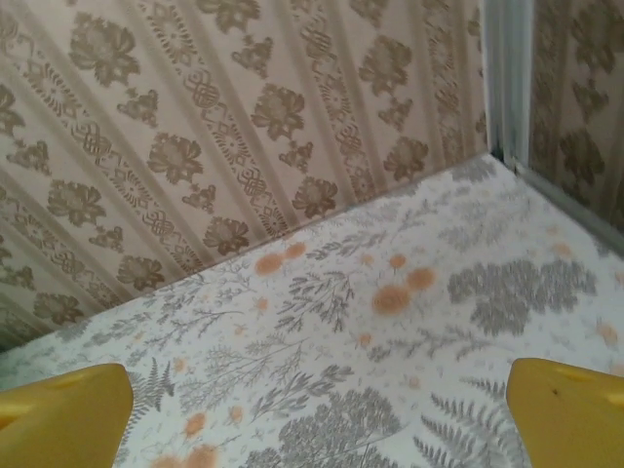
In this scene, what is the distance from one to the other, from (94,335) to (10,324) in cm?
15.4

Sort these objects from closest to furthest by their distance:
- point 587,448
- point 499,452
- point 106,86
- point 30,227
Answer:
point 587,448 → point 499,452 → point 106,86 → point 30,227

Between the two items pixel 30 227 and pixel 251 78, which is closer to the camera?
pixel 251 78

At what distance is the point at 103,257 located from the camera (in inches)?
21.01

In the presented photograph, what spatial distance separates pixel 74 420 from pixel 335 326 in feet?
1.139

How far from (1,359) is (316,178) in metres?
0.538

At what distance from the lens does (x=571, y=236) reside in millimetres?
390

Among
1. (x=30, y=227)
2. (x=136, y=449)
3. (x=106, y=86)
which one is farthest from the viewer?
(x=30, y=227)

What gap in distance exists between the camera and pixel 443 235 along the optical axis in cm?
45.0

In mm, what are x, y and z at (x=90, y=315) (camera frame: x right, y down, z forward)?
(-352, 128, 591)

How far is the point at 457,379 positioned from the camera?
1.070 feet

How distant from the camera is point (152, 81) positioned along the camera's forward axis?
0.414m

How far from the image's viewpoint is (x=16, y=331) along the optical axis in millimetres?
576

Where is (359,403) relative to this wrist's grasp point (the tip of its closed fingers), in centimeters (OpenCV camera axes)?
(3.9, 11.6, 24.7)

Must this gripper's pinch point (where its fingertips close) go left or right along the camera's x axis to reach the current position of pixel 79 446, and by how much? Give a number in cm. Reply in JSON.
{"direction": "left", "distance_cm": 4.8}

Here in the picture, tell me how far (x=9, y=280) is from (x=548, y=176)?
0.754m

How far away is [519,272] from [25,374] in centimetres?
63.8

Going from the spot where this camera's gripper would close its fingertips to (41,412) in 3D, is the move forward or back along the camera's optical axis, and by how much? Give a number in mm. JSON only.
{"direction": "back", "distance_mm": 26}

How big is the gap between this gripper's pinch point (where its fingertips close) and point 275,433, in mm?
294

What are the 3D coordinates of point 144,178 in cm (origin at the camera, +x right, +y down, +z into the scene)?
(-21.5, -6.9, 47.8)

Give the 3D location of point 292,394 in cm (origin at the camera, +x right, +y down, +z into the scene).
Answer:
(-2.2, 15.6, 36.8)

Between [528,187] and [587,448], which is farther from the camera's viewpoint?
[528,187]

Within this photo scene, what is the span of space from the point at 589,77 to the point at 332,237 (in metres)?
0.327

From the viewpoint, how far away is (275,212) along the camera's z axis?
21.69 inches

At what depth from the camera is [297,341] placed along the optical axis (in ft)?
1.346

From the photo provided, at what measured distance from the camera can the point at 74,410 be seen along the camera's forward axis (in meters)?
0.073
